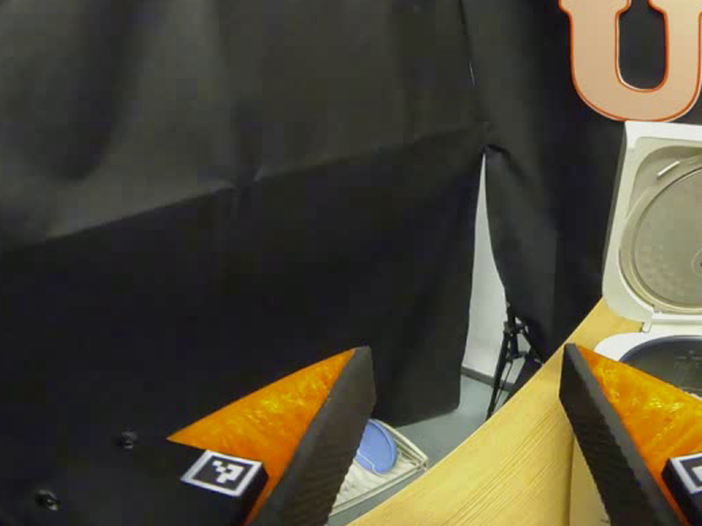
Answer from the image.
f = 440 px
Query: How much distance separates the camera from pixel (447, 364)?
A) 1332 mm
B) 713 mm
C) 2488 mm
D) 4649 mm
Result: A
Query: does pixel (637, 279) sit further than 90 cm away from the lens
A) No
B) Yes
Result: A
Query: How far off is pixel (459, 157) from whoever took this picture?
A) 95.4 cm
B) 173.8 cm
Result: A
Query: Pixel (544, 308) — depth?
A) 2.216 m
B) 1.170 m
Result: B
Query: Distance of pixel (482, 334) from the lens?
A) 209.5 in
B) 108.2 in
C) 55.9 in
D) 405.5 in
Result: C
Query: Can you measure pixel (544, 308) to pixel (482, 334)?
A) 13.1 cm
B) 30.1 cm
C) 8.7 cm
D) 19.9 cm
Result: B
